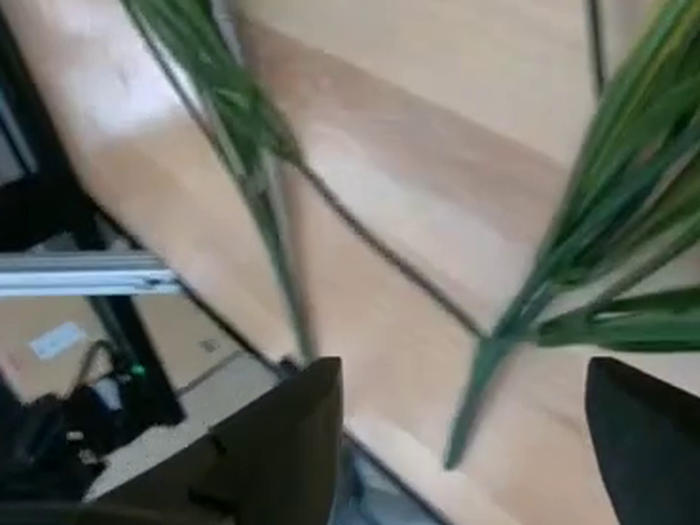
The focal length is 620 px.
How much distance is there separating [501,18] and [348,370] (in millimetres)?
162

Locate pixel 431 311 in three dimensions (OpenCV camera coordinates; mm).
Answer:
(23, 14, 171)

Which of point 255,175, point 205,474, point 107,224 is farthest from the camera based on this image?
point 107,224

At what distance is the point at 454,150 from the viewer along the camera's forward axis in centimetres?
13.0

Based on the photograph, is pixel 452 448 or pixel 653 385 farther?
pixel 452 448

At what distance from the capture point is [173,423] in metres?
0.60

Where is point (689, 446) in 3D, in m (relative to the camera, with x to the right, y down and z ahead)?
(0.040, 0.022, 0.068)

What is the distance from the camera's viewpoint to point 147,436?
1.928 feet

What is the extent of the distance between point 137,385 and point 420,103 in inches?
19.71

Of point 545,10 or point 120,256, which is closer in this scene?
point 545,10

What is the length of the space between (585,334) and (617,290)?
0.01m

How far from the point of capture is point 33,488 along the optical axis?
1.699 feet

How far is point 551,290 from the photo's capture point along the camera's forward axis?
120mm

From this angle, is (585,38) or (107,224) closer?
(585,38)

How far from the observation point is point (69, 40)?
0.916 ft

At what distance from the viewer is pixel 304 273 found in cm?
22.3

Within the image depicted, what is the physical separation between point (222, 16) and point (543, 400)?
0.14m

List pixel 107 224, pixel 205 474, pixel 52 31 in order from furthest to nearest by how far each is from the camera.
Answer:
pixel 107 224
pixel 52 31
pixel 205 474

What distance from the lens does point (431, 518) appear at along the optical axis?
0.26 meters

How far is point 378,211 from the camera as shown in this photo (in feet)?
0.54

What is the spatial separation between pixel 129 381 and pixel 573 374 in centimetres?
49.5

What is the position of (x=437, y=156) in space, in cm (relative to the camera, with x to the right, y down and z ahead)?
(2.0, -2.4, 13.5)
